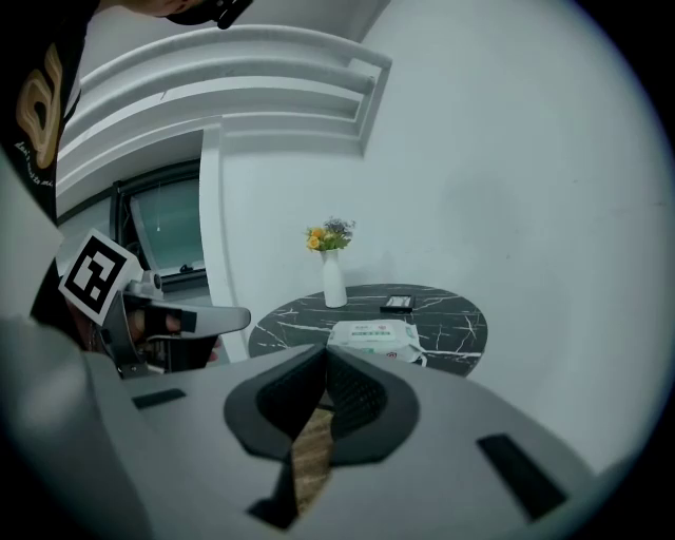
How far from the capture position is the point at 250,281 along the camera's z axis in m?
0.797

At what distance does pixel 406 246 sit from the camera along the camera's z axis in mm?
821

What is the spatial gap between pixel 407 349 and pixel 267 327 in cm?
45.4

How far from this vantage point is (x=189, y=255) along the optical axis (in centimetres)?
97.9

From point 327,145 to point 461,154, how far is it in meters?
0.826

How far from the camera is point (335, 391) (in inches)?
3.65

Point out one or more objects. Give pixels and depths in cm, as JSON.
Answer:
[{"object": "pack", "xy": [375, 335], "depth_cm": 29.8}]

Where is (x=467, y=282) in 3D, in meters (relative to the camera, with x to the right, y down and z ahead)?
(0.545, 0.050, 0.520)

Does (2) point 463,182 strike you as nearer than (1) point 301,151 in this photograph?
Yes

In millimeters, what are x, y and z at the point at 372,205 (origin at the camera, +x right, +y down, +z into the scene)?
(285, -450, 1038)

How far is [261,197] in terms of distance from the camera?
79.3cm

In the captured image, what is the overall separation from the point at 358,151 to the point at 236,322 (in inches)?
50.71

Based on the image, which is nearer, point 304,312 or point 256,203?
point 304,312

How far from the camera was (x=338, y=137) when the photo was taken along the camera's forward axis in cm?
93.8

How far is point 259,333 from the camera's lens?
1.553 feet

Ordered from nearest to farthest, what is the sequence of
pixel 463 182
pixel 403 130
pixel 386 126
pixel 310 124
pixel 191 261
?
pixel 463 182
pixel 403 130
pixel 386 126
pixel 310 124
pixel 191 261

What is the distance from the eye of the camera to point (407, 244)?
2.659 ft

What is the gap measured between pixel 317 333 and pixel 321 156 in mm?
1034
